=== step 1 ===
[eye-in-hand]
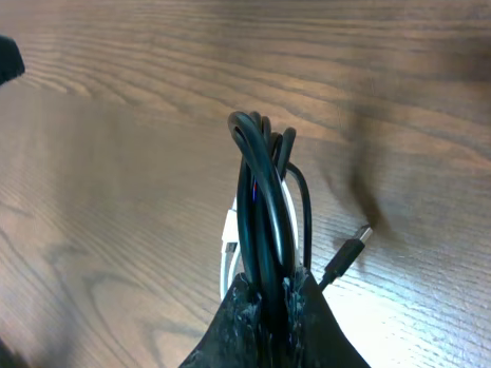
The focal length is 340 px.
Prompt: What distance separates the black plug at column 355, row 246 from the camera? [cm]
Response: 22.7 cm

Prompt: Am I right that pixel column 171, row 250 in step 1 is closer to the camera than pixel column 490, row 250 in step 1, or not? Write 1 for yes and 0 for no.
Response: 0

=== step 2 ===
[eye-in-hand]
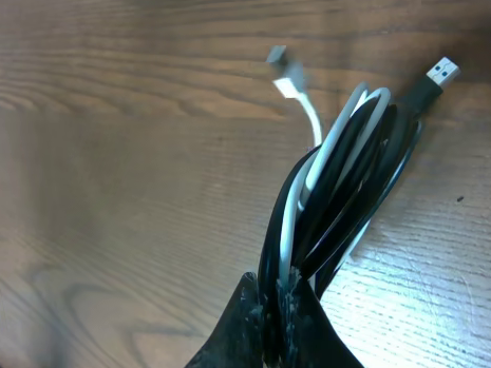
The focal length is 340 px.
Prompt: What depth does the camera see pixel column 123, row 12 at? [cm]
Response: 33.1 cm

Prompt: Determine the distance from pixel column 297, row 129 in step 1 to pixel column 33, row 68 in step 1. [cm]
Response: 47.0 cm

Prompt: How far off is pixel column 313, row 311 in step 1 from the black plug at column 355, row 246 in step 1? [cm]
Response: 16.9 cm

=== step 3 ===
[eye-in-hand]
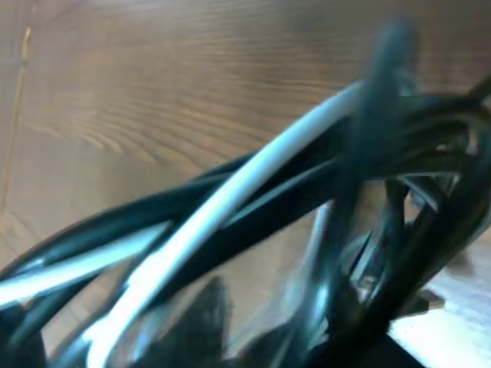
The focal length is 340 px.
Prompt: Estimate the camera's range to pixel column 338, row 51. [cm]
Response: 24.9 cm

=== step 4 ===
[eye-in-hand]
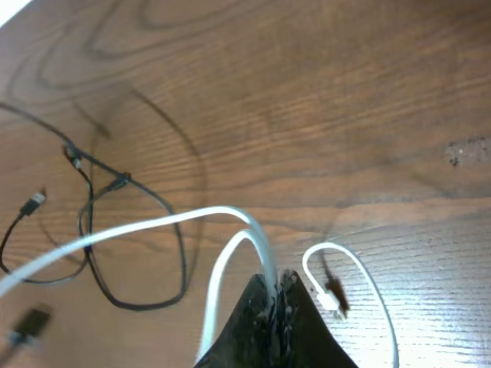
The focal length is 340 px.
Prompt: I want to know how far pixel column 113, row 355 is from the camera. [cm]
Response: 44.0 cm

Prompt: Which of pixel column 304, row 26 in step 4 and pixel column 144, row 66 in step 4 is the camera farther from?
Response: Pixel column 144, row 66 in step 4

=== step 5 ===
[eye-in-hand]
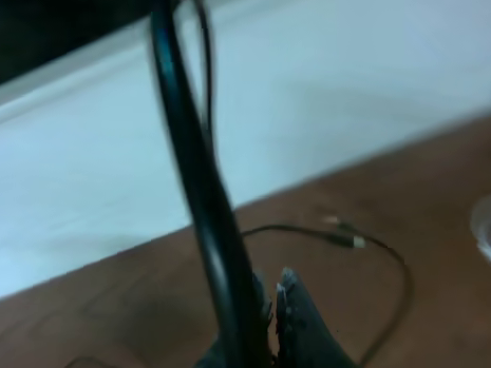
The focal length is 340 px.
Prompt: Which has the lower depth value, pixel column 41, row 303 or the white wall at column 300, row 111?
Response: The white wall at column 300, row 111

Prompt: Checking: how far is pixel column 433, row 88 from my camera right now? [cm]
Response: 59.7 cm

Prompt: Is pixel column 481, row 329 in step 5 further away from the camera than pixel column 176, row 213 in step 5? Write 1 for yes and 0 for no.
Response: 0

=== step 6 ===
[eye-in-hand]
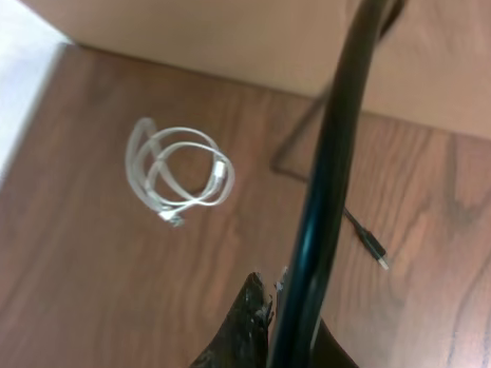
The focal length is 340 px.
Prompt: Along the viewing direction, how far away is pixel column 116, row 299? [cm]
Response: 40.9 cm

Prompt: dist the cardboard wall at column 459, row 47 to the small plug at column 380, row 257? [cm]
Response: 20.6 cm

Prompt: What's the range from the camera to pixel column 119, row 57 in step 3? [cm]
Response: 48.6 cm

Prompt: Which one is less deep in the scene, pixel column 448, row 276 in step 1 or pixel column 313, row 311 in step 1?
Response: Pixel column 313, row 311 in step 1

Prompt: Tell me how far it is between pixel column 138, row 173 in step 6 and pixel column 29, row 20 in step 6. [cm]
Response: 25.2 cm

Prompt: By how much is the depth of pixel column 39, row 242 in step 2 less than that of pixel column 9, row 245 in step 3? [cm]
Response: 30.8 cm

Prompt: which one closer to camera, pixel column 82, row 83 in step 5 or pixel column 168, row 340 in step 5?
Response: Pixel column 82, row 83 in step 5

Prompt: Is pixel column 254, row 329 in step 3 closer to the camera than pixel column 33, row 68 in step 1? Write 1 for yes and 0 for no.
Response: 1

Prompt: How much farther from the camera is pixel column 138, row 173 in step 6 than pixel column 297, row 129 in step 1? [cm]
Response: 17.1 cm

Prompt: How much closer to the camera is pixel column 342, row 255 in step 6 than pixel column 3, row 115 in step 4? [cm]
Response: 18.3 cm

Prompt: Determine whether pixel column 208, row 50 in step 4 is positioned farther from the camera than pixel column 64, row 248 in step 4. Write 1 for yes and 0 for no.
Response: 0

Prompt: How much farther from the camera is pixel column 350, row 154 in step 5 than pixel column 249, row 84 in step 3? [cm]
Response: 36.8 cm

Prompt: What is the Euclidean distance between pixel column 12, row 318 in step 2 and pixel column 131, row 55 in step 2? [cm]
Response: 42.3 cm

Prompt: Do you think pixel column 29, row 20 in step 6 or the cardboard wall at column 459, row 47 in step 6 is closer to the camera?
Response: The cardboard wall at column 459, row 47 in step 6

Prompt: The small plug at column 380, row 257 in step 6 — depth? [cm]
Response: 34.4 cm

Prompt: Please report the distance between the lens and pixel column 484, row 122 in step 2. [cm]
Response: 16.8 cm

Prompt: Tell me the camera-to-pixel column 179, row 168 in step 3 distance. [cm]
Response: 37.0 cm

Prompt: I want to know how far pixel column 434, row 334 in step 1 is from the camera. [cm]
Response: 20.0 cm

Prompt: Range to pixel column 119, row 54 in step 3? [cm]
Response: 48.4 cm

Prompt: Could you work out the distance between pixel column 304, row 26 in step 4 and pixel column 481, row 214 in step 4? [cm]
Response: 18.9 cm

